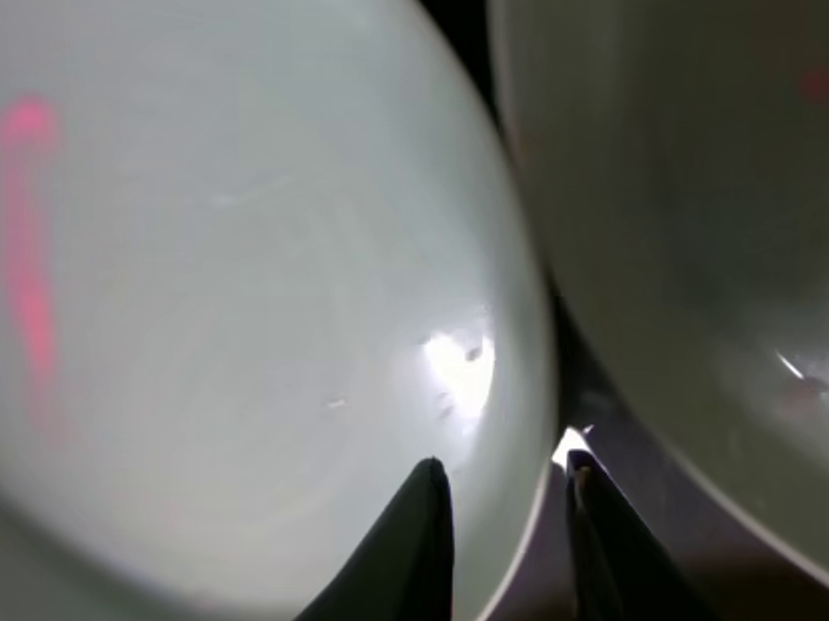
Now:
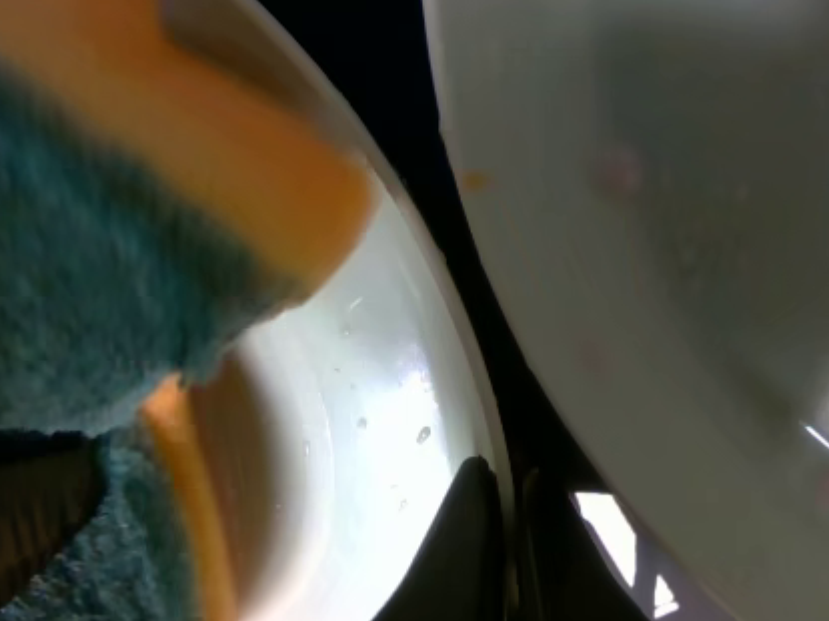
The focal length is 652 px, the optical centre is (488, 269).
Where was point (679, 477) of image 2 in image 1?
[666, 374]
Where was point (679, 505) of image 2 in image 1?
[667, 398]
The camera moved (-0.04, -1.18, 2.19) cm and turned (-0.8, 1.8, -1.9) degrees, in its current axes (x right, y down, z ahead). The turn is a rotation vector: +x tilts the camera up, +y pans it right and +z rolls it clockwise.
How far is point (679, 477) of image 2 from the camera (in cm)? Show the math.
In image 1: (666, 374)
Lens distortion: small
Corrected for the turn = (666, 374) rotated by (0.8, -1.8, 1.9) degrees = (640, 369)
Disparity in y = 369 - 477 = -108 px
Pixels from centre = 369 - 269 = 100 px
Depth = (focal length · move down - pixels from centre · move ahead) / disparity = (652 · (-1.18) - 100 · 2.19) / (-108) = (-769.36 - 219) / (-108) = -988.36 / (-108) = 9.2 cm
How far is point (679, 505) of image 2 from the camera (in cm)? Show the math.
In image 1: (667, 398)
Lens distortion: small
Corrected for the turn = (667, 398) rotated by (0.8, -1.8, 1.9) degrees = (641, 393)
Disparity in y = 393 - 505 = -112 px
Pixels from centre = 393 - 269 = 124 px
Depth = (focal length · move down - pixels from centre · move ahead) / disparity = (652 · (-1.18) - 124 · 2.19) / (-112) = (-769.36 - 271.56) / (-112) = -1040.92 / (-112) = 9.3 cm
